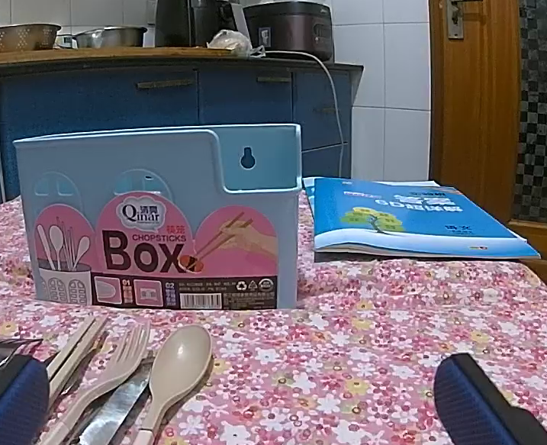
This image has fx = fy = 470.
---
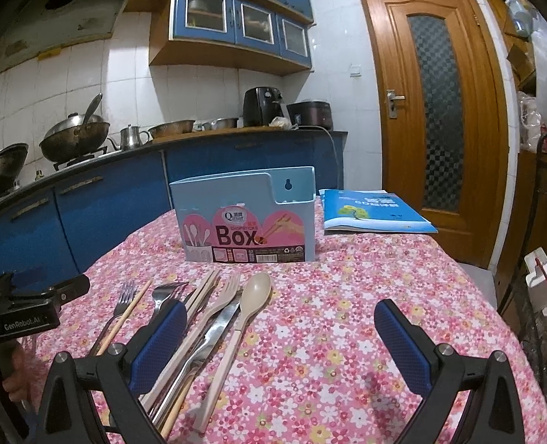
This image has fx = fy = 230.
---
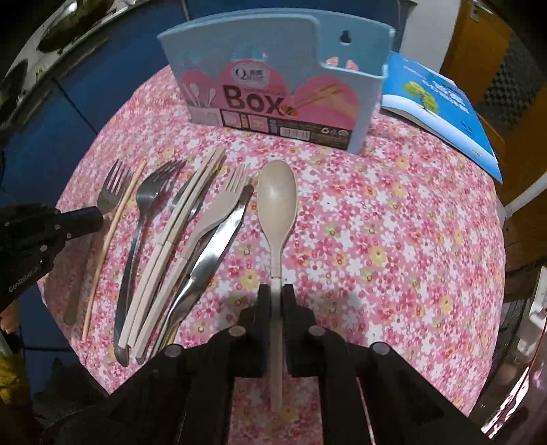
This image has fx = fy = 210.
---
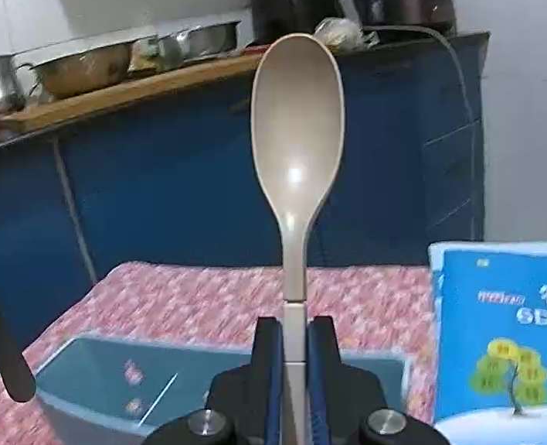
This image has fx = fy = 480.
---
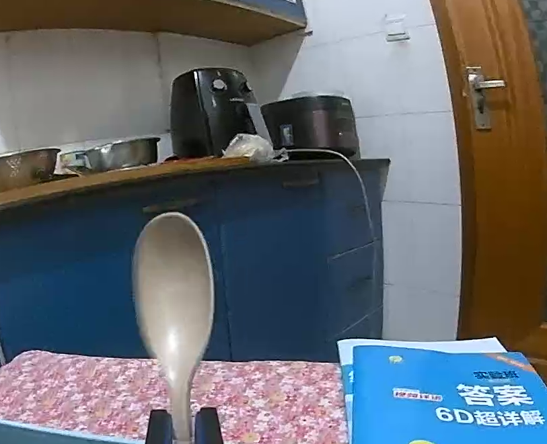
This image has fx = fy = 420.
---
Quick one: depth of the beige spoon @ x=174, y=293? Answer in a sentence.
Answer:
The depth is 134 mm.
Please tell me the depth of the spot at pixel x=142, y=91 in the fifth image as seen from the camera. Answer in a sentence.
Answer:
It's roughly 1275 mm from the lens.
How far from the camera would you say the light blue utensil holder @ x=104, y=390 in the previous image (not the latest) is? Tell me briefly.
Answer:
Depth: 271 mm.
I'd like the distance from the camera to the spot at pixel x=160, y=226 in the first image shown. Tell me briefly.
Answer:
Looks like 275 mm.
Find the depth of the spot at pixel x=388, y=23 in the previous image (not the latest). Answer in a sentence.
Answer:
I'd estimate 1234 mm.
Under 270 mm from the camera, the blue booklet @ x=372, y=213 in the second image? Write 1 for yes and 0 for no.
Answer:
0
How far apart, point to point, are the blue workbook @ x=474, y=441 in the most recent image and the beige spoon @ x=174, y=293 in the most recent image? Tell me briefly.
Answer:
roughly 244 mm
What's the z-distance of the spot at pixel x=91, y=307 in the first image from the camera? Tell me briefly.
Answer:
Estimated at 285 mm.
